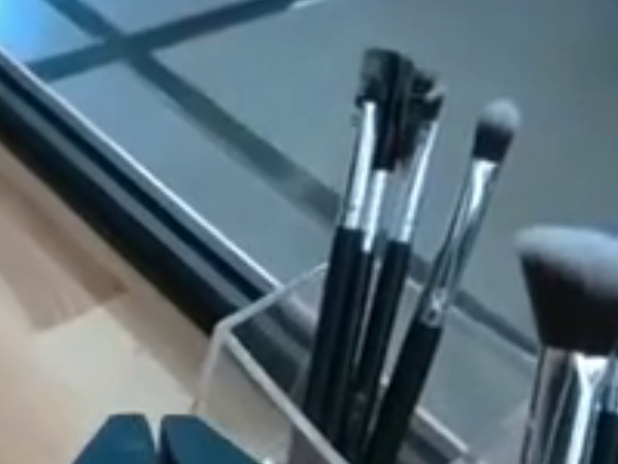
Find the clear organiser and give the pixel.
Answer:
[335,443]

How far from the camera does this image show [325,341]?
25.1 cm

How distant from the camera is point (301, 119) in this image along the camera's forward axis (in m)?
2.03

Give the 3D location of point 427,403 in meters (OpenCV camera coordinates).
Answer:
(0.028, 0.042, 0.255)

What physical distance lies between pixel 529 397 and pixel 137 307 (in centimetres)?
14.7

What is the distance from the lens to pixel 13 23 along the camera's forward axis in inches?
79.39

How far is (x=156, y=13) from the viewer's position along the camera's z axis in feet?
7.21

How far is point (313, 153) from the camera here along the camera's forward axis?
6.438 ft

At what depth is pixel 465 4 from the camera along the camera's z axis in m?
2.62

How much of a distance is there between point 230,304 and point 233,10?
2.04 meters

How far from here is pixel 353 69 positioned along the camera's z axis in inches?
87.94

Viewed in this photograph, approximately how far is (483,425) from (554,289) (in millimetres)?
41

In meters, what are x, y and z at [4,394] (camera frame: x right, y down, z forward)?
(-0.092, 0.049, 0.294)

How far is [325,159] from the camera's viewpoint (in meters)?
1.96
